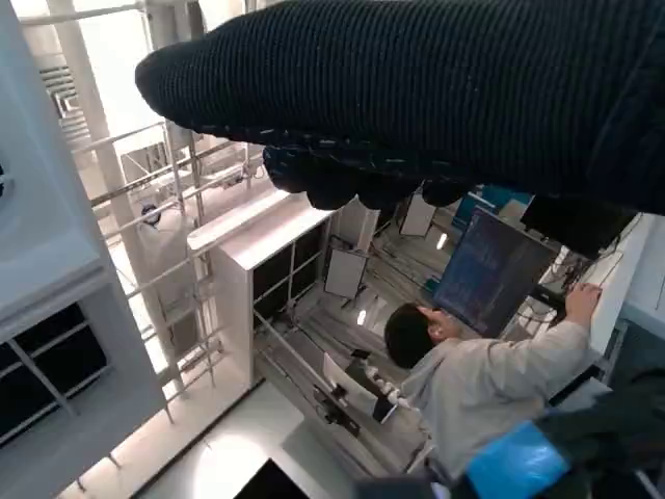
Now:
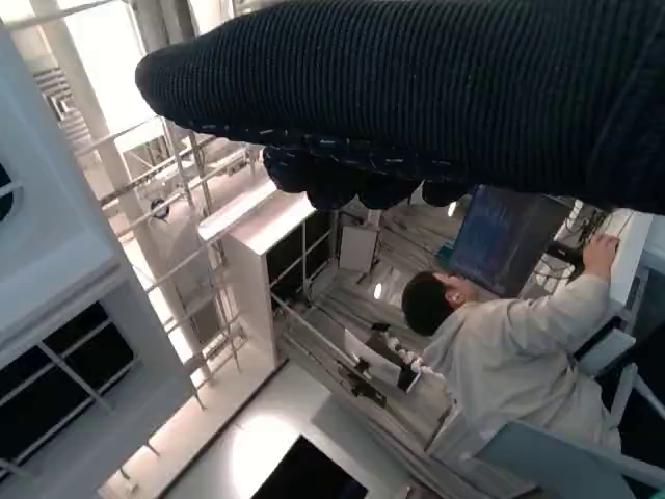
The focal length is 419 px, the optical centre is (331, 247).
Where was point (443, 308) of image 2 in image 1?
[425, 341]
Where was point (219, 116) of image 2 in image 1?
on the gripper
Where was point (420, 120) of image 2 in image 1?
on the gripper
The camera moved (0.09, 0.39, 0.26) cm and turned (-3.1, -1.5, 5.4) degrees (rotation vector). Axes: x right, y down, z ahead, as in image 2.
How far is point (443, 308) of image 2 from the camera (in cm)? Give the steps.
Match in image 1: (425, 341)
Lens distortion: small
With the camera's turn undone = (425, 341) rotated by (3.1, 1.5, -5.4) degrees = (443, 308)
Disparity in x = 443 - 443 = 0 px, too small to triangulate
Depth by eye: about 127.4 cm
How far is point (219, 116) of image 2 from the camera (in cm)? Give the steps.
Match in image 1: it moves with the camera, so can't triangulate
Depth by eye: about 8.4 cm
